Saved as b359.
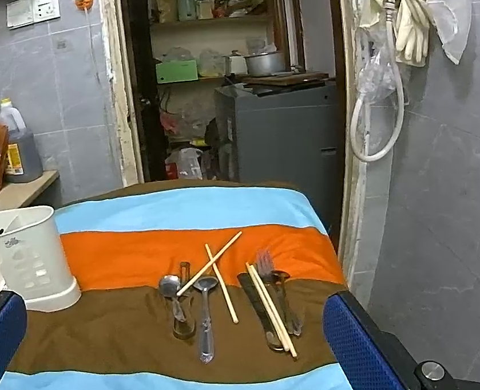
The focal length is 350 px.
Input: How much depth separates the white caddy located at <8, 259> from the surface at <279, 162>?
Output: around 1092 millimetres
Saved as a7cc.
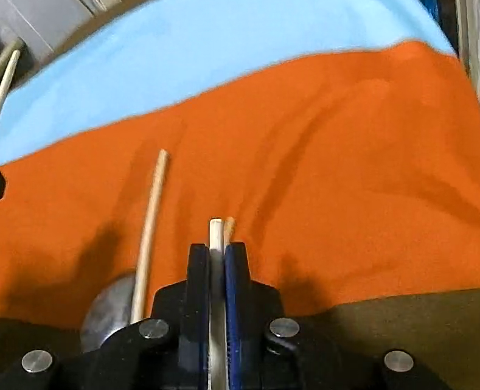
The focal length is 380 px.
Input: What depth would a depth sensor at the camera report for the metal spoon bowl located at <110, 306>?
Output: around 172 millimetres
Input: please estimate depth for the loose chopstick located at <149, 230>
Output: around 189 millimetres
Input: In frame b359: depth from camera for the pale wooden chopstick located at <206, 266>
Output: around 476 millimetres
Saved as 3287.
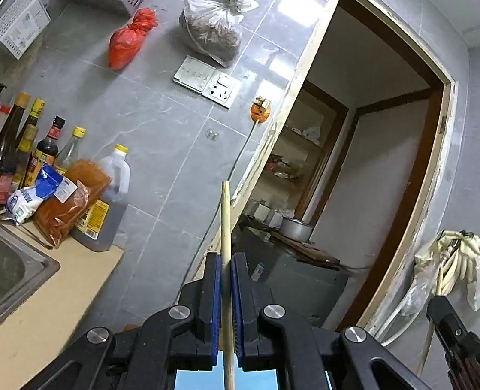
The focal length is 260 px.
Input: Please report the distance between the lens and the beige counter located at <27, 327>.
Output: around 224 millimetres
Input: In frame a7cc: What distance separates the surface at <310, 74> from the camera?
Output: around 206 millimetres
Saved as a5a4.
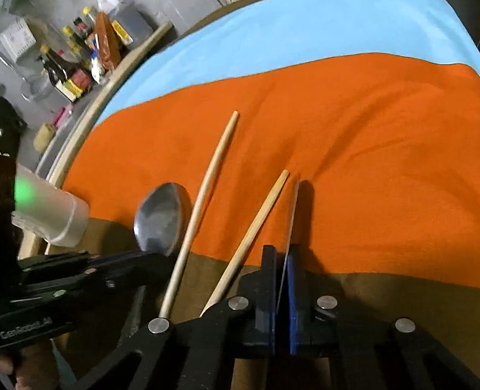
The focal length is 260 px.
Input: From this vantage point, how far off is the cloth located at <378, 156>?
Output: around 112 millimetres
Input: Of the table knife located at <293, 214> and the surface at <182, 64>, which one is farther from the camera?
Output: the surface at <182, 64>
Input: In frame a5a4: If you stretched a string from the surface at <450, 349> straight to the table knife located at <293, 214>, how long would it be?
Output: around 97 millimetres
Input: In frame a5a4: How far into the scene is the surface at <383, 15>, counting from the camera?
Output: around 155 millimetres
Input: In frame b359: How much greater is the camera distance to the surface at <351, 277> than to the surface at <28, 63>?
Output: around 421 millimetres
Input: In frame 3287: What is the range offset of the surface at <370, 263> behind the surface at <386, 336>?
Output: around 385 millimetres
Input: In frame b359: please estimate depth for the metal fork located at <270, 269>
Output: around 488 millimetres
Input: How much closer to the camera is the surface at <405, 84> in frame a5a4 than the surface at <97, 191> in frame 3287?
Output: 399 millimetres
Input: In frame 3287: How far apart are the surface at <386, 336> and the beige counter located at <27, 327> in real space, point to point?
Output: around 1144 millimetres
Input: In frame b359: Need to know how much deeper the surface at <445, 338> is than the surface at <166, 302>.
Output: around 359 millimetres
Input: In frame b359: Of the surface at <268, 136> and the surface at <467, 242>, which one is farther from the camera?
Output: the surface at <268, 136>
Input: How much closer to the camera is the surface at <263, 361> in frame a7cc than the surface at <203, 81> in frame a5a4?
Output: 159 millimetres
